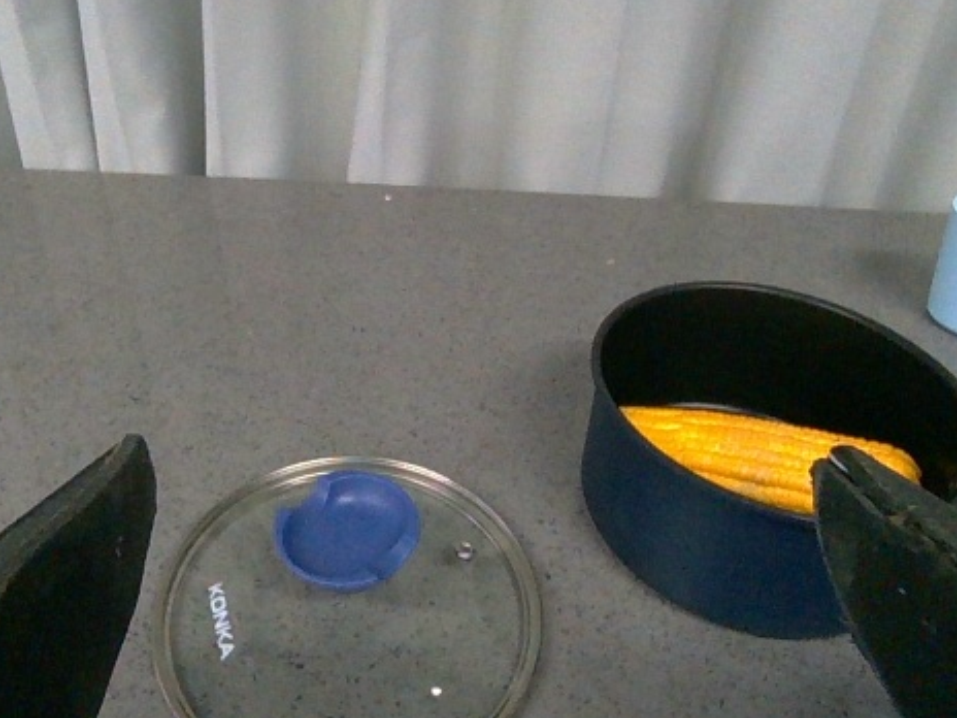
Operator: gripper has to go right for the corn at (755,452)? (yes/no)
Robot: yes
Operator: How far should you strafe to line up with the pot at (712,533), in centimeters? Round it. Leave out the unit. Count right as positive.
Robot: 12
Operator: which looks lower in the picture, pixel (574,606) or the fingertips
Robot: pixel (574,606)
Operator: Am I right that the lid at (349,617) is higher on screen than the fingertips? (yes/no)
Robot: no
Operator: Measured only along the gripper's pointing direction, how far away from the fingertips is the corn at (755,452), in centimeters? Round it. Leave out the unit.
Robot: 21
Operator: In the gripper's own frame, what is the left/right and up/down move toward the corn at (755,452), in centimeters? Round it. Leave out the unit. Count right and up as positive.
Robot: 15, -18
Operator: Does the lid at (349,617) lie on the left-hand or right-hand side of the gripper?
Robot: left
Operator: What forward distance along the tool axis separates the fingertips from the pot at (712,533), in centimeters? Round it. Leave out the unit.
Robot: 16
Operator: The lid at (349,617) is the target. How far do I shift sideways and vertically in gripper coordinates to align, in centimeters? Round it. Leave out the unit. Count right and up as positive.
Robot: -3, -23
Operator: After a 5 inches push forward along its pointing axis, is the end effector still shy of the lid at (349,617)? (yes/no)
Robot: yes
